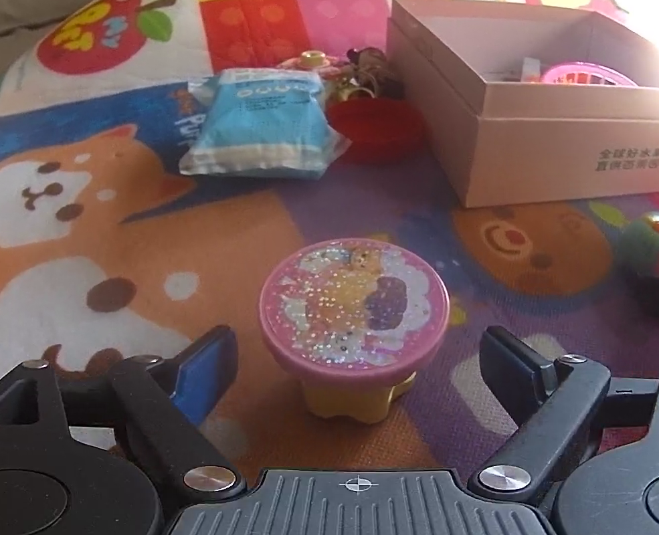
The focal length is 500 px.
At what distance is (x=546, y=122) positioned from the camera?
0.219 meters

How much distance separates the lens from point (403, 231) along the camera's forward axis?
237mm

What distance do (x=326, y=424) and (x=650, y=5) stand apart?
288.6cm

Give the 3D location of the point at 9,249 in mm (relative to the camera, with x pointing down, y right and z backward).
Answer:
(-5, -170, -226)

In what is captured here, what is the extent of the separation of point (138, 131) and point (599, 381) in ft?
1.071

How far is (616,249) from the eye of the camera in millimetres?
222

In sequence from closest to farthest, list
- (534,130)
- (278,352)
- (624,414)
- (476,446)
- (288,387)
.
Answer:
1. (624,414)
2. (278,352)
3. (476,446)
4. (288,387)
5. (534,130)

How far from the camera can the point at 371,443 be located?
0.156 meters

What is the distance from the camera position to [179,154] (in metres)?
0.300

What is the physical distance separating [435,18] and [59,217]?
0.313 meters

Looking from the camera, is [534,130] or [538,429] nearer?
[538,429]

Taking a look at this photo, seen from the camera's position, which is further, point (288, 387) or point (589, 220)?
point (589, 220)

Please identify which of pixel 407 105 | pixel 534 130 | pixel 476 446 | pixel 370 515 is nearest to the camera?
pixel 370 515

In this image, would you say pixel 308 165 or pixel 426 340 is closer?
pixel 426 340

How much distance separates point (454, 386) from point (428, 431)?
2.1 cm

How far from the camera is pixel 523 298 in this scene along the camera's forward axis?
20.2 cm

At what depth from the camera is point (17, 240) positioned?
23.3 centimetres

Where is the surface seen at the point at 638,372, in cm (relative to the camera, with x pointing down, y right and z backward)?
(4.5, 12.1, -16.8)

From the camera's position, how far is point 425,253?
0.225 m

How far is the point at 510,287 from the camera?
206 millimetres

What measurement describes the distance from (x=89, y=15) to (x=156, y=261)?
0.344m

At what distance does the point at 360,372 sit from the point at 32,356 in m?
0.138

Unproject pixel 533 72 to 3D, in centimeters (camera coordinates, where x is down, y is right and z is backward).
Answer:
(-15.7, 16.6, -36.1)
